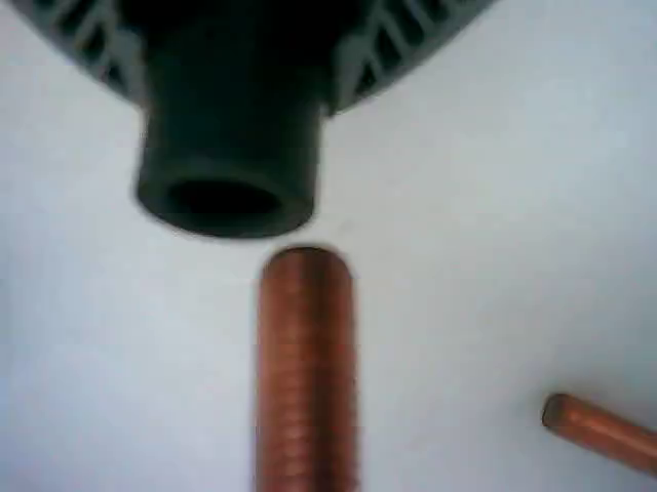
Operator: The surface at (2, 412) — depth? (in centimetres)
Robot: 17.6 centimetres.
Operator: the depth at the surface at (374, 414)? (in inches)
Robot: 7.4 inches.
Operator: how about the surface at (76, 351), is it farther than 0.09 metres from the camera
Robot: Yes.
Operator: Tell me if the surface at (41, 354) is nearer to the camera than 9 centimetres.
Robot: No.
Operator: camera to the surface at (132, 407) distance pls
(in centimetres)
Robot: 18.2 centimetres.
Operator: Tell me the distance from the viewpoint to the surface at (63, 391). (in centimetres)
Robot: 18.2 centimetres.
